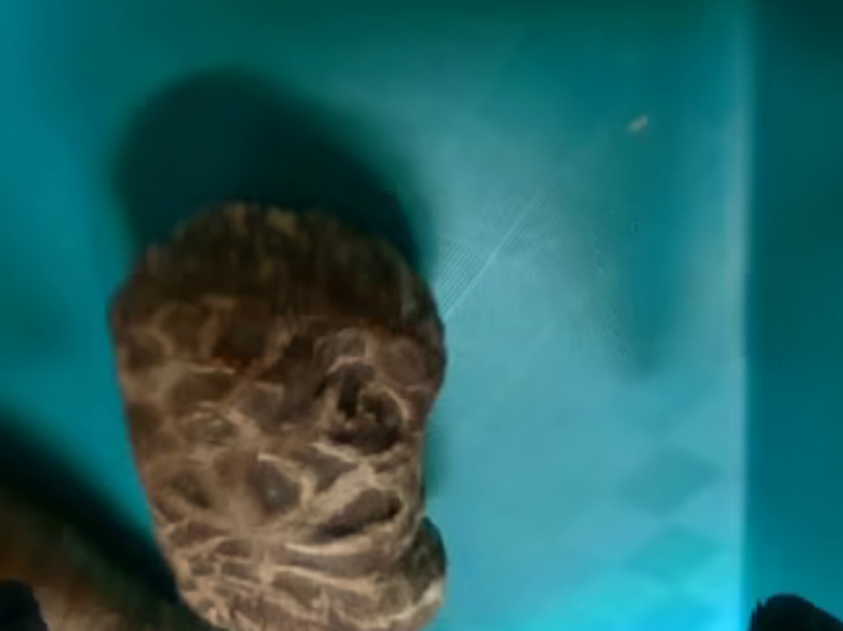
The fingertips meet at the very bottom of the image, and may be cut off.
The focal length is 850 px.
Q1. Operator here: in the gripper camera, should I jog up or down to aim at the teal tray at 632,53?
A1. up

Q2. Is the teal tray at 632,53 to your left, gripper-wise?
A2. no

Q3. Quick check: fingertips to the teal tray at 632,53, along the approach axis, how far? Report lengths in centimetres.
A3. 1.9

